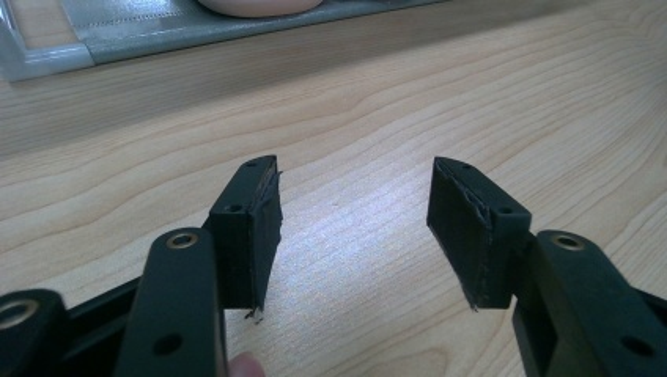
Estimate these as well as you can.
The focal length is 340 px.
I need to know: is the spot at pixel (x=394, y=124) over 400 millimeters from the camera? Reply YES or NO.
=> NO.
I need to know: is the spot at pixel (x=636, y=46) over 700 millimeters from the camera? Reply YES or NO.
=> NO.
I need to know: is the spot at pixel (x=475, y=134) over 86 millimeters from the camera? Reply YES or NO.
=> YES.
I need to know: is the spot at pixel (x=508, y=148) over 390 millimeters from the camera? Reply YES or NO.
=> NO.
